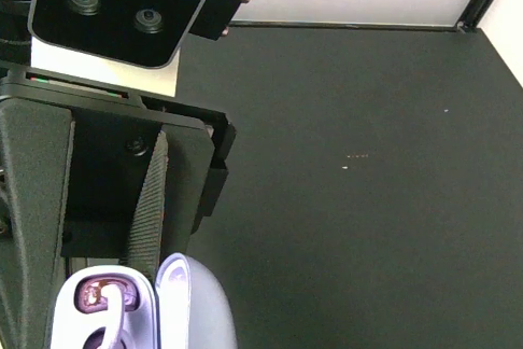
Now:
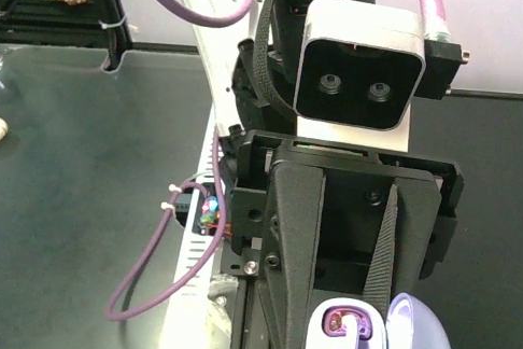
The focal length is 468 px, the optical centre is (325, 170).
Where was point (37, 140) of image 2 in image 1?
out of view
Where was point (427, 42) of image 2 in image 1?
moved
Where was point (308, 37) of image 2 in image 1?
moved
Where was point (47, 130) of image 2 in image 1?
out of view
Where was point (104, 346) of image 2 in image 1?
out of view
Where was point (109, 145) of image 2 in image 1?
out of view
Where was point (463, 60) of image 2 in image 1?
moved
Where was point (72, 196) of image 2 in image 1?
out of view
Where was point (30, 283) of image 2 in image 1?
out of view
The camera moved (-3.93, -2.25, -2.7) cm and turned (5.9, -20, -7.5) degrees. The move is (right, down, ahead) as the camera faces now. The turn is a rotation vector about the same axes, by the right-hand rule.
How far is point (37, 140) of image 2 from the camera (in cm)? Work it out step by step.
In image 1: out of view, so can't triangulate
Estimated depth: about 62.2 cm
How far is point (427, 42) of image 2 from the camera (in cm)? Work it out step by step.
In image 1: it moved, so can't triangulate
Estimated depth: about 17.1 cm
